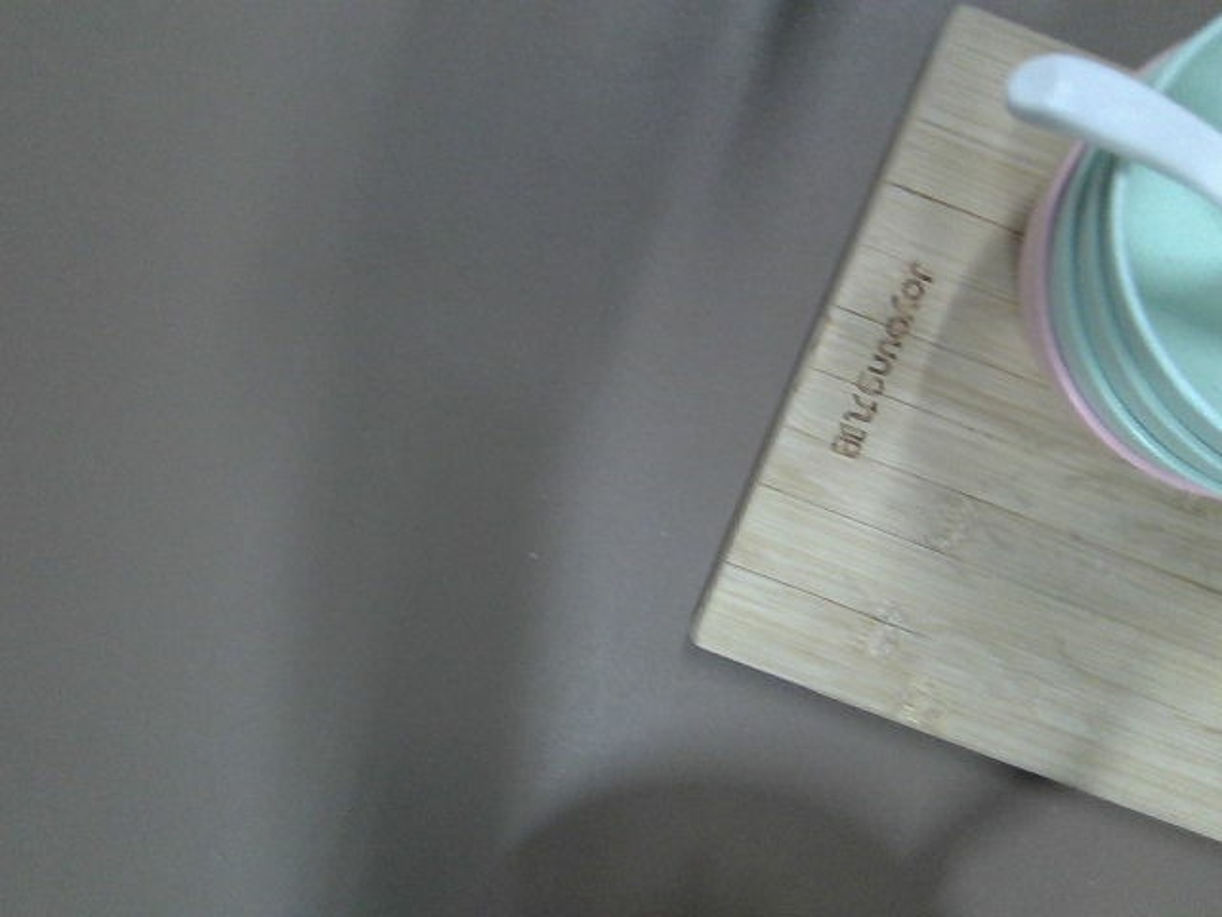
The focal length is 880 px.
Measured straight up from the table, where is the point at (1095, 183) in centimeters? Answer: 9.4
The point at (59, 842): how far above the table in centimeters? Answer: 0.0
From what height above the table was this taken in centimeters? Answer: 32.7
